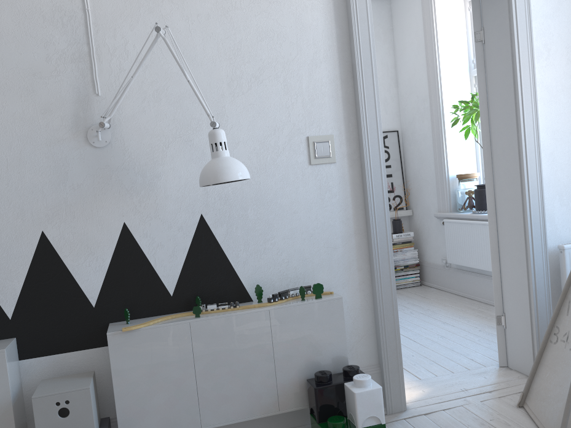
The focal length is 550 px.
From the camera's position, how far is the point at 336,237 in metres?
2.51

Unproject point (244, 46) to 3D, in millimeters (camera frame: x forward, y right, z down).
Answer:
(2389, -177, -729)

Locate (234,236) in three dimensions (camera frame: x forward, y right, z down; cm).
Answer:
(240, -22, 10)

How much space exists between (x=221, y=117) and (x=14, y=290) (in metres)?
1.09

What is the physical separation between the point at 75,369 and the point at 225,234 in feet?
2.71

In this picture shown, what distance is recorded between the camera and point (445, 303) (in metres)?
4.60

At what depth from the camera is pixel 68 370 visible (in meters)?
2.23

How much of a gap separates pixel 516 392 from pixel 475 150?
279 cm

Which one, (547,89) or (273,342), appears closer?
(273,342)

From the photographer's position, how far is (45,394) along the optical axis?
77.9 inches

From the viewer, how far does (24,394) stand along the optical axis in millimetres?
2197

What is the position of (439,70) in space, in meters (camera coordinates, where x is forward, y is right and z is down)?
(4.86, 1.38, -1.28)

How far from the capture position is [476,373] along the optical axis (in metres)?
2.96

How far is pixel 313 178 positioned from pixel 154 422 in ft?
4.01

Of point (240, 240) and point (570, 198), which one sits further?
point (570, 198)

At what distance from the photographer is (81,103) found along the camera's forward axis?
2.23 m

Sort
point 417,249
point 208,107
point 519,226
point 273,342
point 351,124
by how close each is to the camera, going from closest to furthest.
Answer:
point 208,107 → point 273,342 → point 351,124 → point 519,226 → point 417,249

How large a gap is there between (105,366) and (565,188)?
241 cm

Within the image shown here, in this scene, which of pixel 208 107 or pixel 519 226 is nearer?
pixel 208 107

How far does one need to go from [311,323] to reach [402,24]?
4025 mm

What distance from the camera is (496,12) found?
2771 millimetres

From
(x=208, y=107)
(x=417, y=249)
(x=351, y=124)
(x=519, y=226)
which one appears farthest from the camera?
(x=417, y=249)

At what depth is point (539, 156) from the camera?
8.93 ft
